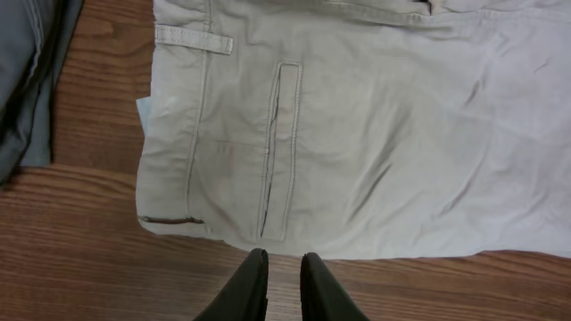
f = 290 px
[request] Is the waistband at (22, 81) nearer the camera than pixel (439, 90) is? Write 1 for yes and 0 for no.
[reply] 1
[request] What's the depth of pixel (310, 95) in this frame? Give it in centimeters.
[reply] 24.1
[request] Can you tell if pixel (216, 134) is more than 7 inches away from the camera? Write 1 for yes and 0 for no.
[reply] 1
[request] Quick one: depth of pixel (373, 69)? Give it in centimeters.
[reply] 24.6
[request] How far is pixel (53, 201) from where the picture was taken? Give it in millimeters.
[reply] 239
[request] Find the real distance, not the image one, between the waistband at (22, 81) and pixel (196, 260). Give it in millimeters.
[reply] 185
